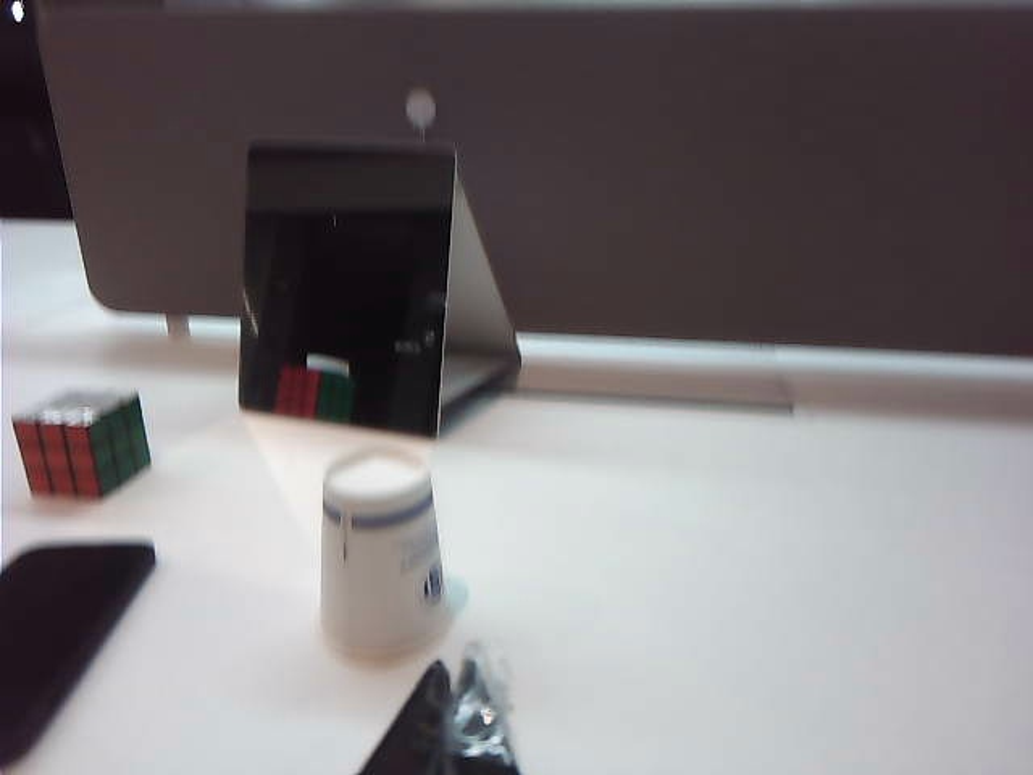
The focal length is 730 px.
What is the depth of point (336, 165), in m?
0.607
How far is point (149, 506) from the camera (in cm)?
50.6
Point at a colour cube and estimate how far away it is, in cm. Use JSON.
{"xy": [84, 439], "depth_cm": 49.6}
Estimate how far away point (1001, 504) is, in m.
0.518
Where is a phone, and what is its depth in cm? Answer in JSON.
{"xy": [66, 593], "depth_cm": 40.0}
